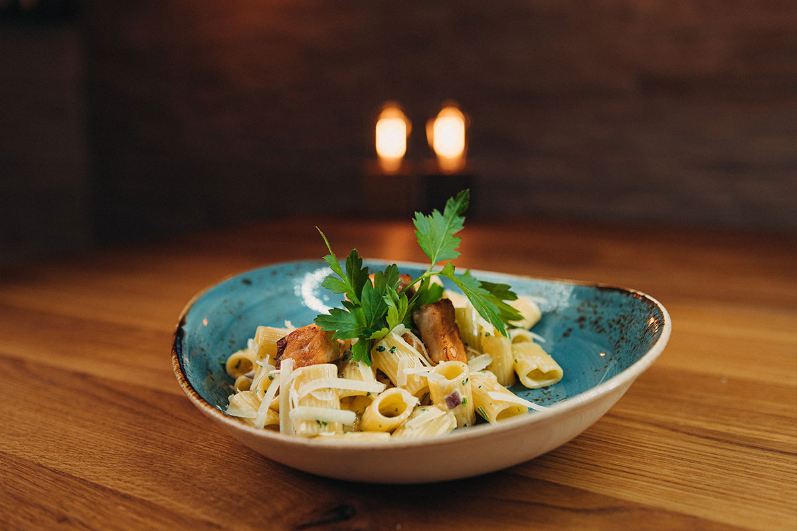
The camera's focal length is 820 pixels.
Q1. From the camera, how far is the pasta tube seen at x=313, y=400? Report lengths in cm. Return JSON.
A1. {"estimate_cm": 38.0}

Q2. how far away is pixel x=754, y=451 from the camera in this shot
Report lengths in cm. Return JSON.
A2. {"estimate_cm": 40.4}

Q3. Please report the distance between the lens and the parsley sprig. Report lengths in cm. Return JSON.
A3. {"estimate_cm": 42.8}

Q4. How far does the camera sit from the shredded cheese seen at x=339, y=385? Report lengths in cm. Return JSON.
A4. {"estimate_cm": 38.0}

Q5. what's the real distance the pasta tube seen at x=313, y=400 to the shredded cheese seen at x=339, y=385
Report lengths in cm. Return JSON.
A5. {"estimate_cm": 1.4}

